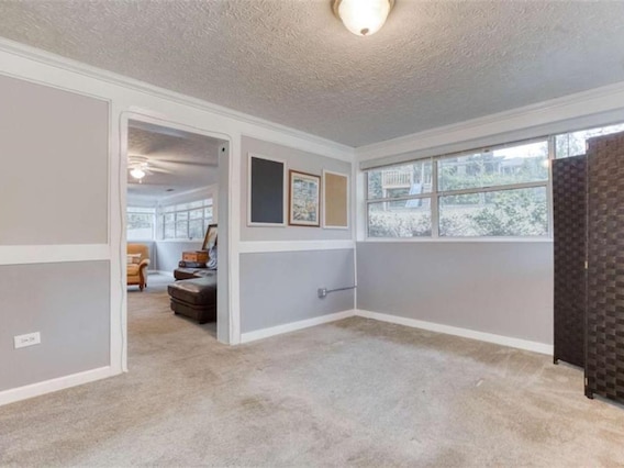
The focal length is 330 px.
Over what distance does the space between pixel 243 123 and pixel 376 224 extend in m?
2.33

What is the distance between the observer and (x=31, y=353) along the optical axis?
2.42 m

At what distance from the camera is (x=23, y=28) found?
7.08 feet

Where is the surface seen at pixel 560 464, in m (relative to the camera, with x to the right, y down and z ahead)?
(1.22, 1.13, 1.59)

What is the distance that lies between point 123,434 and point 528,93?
398 centimetres

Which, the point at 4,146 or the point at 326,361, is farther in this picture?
the point at 326,361

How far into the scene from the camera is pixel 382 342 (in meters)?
3.54

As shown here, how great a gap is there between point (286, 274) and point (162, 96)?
87.9 inches

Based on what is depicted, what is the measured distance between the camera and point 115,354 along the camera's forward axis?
9.08ft

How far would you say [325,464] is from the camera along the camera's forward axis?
1.64 meters

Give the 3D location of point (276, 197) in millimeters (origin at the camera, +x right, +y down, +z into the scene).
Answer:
(-410, -432, 3924)

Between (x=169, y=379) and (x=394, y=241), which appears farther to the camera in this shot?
(x=394, y=241)

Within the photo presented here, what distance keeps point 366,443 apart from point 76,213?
8.52ft

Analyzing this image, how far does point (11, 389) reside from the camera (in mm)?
2338

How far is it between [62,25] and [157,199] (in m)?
9.18

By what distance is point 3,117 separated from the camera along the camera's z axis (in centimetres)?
234

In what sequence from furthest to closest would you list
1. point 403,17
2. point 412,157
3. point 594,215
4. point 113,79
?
1. point 412,157
2. point 113,79
3. point 594,215
4. point 403,17

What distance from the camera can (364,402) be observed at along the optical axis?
88.5 inches

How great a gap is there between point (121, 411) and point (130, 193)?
8537mm

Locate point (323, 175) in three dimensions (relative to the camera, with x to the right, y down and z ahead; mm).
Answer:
(164, -794, 4497)

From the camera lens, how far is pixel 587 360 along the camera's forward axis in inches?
90.3

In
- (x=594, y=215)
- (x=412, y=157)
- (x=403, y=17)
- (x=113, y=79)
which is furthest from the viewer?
(x=412, y=157)

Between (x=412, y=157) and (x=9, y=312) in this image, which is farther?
(x=412, y=157)
